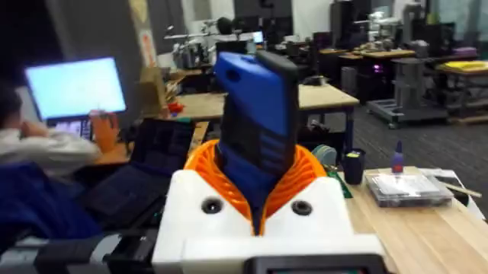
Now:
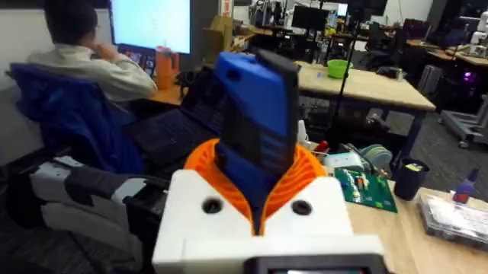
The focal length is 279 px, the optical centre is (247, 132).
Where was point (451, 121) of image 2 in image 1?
[376, 109]
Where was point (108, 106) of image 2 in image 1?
[52, 182]
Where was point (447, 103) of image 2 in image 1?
[368, 95]
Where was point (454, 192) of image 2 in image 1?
[390, 166]
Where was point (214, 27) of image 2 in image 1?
[144, 79]
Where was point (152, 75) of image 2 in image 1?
[92, 140]
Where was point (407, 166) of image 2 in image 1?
[348, 155]
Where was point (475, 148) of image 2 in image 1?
[402, 126]
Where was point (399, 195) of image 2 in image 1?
[350, 182]
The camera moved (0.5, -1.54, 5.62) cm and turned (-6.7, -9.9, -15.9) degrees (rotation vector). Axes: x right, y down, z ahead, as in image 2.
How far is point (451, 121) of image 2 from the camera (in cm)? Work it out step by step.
Match in image 1: (376, 109)
Lens distortion: small
Corrected for the turn = (376, 109) rotated by (6.7, 9.9, 15.9) degrees = (448, 120)
Parallax in x = 448 - 451 = -3 px, too small to triangulate
Depth ≈ 374.6 cm
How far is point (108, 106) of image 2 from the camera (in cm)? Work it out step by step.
Match in image 1: (52, 182)
Lens distortion: small
Corrected for the turn = (52, 182) rotated by (6.7, 9.9, 15.9) degrees = (115, 103)
Parallax in x = 115 - 108 = 7 px, too small to triangulate
Depth ≈ 143.2 cm
